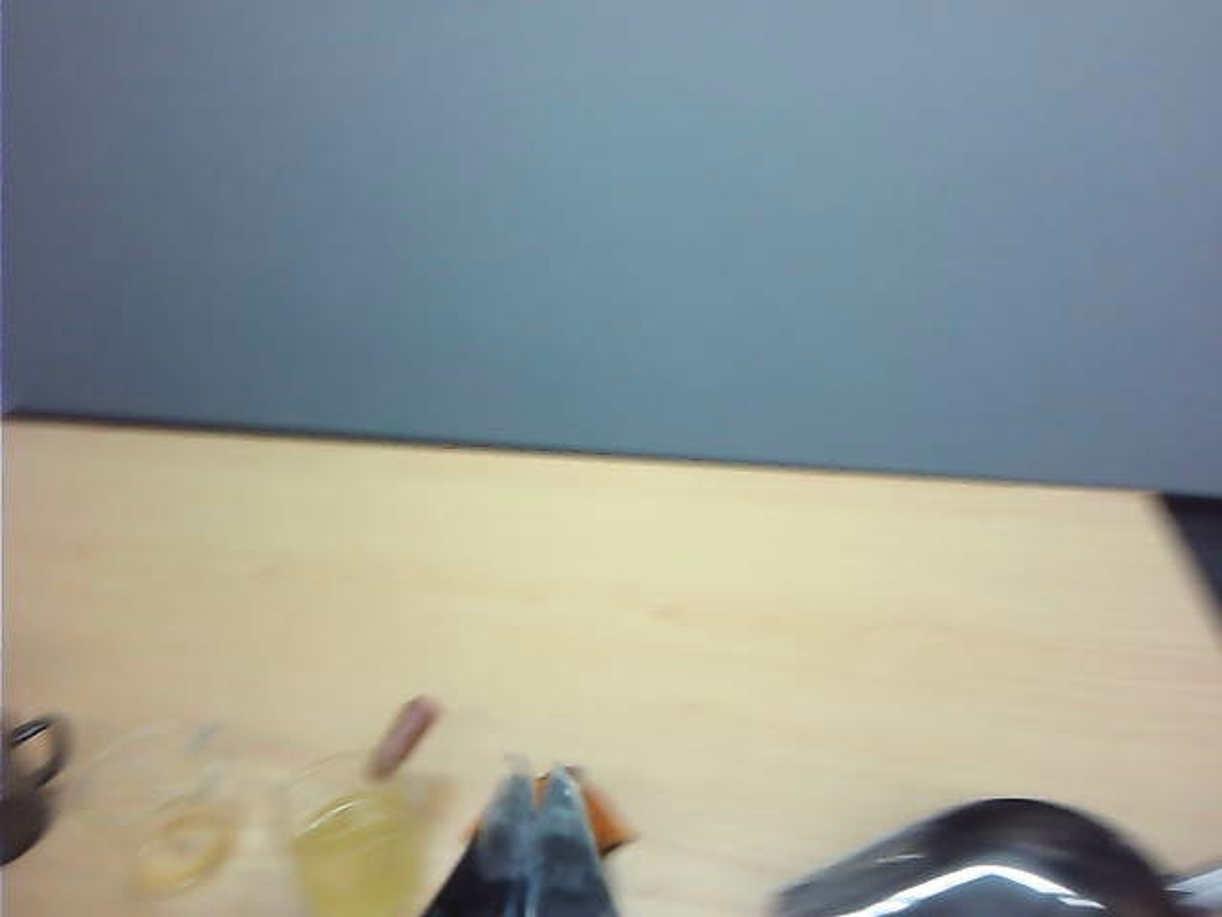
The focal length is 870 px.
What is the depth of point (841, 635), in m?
0.567
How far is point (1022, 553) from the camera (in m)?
0.632
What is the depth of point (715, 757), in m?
0.488
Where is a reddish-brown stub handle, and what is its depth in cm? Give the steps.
Position in the image: (422, 711)
Endpoints: (368, 776), (431, 699)
Span in pixels = √((431 - 368)² + (776 - 699)²) = 99 px
True span ≈ 5.0 cm
Depth = focal length · true span / span in pixels = 870 · 5.0 / 99 = 43.9 cm
